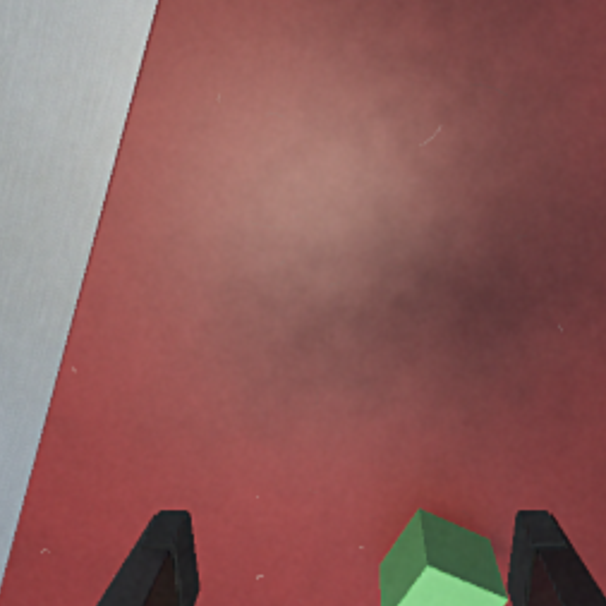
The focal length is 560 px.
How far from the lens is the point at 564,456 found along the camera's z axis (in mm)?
277

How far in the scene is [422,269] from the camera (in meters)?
0.26

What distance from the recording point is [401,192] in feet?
0.83

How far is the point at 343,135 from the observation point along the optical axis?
0.820 feet

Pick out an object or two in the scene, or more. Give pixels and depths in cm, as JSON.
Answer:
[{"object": "cube", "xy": [439, 585], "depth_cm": 25.2}]
